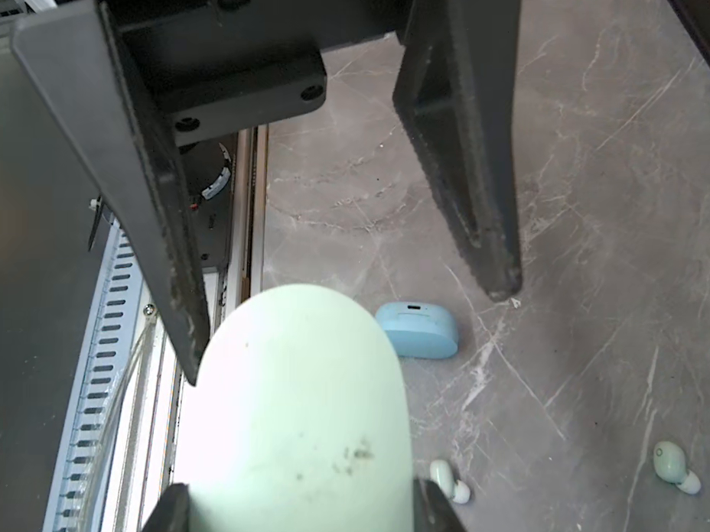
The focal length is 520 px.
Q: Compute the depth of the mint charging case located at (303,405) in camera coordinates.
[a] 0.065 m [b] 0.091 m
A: [b]
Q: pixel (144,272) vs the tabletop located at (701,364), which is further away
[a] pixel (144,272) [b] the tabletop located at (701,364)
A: [b]
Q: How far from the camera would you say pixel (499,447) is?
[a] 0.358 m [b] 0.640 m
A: [a]
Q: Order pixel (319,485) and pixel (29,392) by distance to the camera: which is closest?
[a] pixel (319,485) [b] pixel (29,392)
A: [a]
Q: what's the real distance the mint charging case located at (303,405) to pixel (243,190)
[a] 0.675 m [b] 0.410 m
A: [b]
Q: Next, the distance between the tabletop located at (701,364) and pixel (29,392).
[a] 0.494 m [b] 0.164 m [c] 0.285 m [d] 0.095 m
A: [a]
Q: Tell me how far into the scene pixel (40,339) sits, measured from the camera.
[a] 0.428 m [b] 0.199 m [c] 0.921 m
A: [a]
